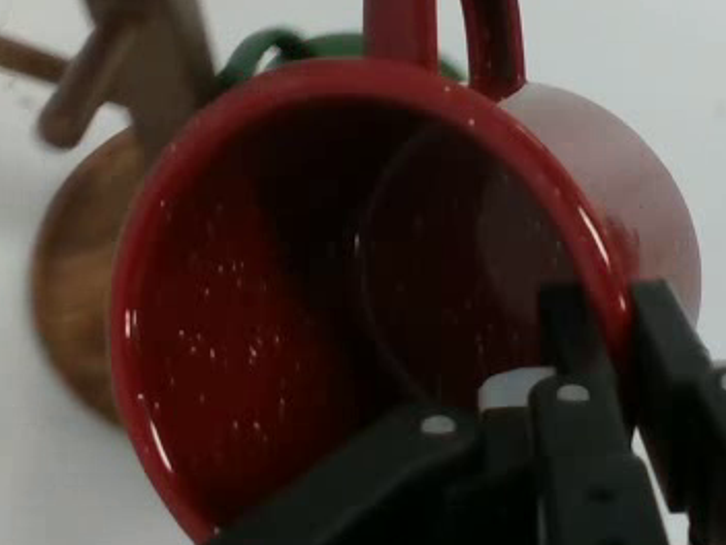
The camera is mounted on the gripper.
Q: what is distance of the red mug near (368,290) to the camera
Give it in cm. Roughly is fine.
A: 27 cm
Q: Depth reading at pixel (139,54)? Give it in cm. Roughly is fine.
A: 30 cm
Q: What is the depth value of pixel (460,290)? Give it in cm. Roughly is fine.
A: 27 cm
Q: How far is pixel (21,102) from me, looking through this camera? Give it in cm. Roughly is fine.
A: 53 cm
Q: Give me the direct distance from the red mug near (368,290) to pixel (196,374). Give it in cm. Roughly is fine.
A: 5 cm
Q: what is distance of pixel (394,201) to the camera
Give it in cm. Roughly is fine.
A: 27 cm
